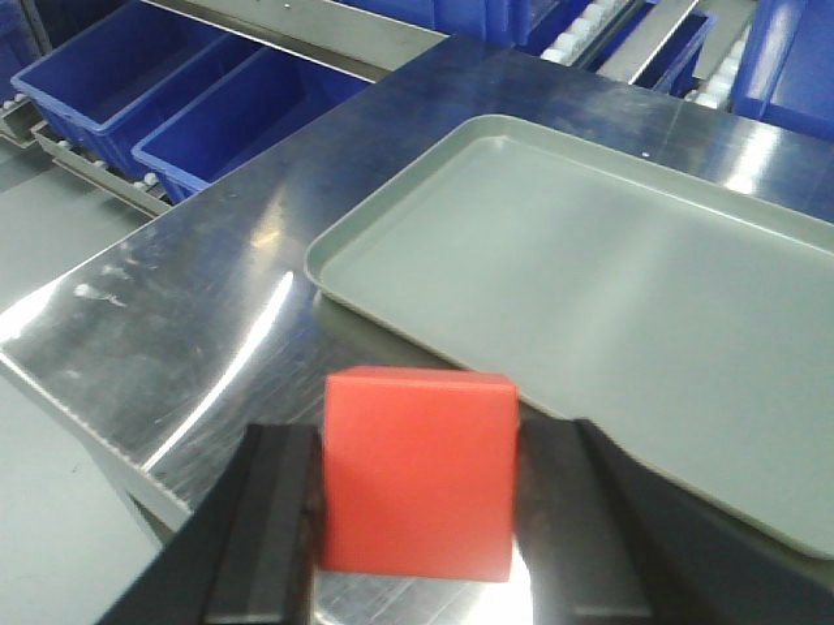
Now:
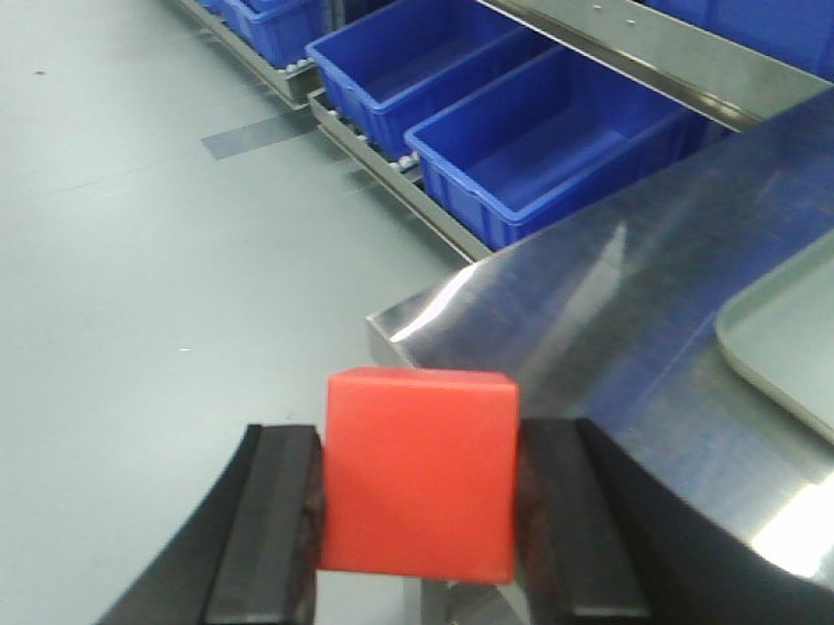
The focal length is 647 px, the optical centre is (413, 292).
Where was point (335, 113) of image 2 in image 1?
[65, 144]
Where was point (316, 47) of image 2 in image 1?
[21, 78]
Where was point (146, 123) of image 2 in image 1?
out of view
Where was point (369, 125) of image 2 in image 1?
[101, 149]
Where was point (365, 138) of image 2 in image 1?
[102, 163]
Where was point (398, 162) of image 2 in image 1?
[142, 181]
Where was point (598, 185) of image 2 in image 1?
hidden
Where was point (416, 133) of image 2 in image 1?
[144, 148]
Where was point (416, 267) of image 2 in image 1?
hidden
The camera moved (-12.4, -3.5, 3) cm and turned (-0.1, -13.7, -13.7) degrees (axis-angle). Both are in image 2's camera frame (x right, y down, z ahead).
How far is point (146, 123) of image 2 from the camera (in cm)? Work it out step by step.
Match in image 1: out of view, so can't triangulate
Estimated depth ≈ 190.6 cm
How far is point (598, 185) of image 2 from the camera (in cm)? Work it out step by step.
Match in image 1: hidden, so can't triangulate
Estimated depth ≈ 110.2 cm
